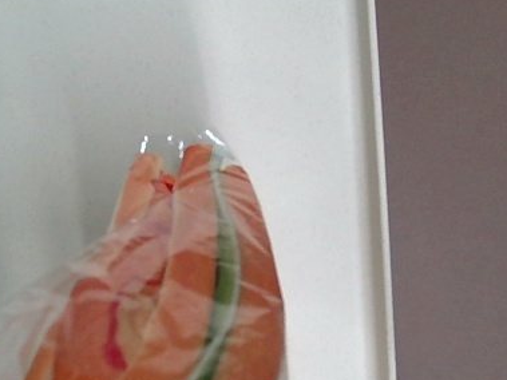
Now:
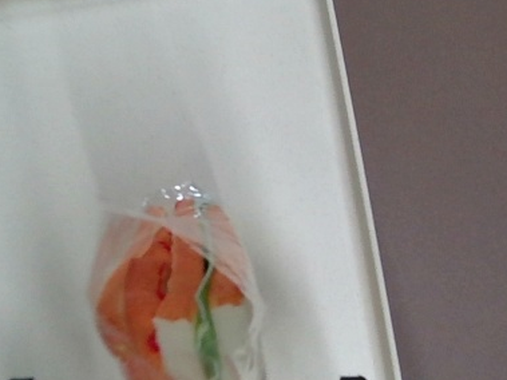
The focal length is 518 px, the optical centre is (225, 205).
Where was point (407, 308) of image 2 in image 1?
[408, 287]
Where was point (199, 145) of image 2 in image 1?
[196, 78]
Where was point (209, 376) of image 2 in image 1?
moved
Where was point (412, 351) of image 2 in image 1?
[408, 333]
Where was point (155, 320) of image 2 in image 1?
moved
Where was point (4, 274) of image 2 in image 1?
out of view
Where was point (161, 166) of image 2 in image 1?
[148, 99]
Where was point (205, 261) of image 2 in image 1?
moved
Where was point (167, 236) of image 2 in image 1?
moved
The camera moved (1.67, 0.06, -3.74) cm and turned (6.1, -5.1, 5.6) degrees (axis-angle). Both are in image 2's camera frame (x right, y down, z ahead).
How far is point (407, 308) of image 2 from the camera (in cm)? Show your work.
In image 1: (408, 287)
Lens distortion: small
Corrected for the turn = (408, 287) rotated by (-6.1, 5.1, -5.6) degrees = (477, 327)
Parallax in x = 477 - 407 = 70 px
Pixels from centre = 477 - 225 = 252 px
Depth = (focal length * move right - pixels from centre * move ahead) / parallax = (518 * 1.67 - 252 * (-3.74)) / 70 = (865.06 - (-942.48)) / 70 = 1807.54 / 70 = 25.8 cm
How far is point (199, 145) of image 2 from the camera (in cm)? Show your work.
In image 1: (196, 78)
Lens distortion: small
Corrected for the turn = (196, 78) rotated by (-6.1, 5.1, -5.6) degrees = (233, 136)
Parallax in x = 233 - 199 = 34 px
Pixels from centre = 233 - 225 = 8 px
Depth = (focal length * move right - pixels from centre * move ahead) / parallax = (518 * 1.67 - 8 * (-3.74)) / 34 = (865.06 - (-29.92)) / 34 = 894.98 / 34 = 26.3 cm
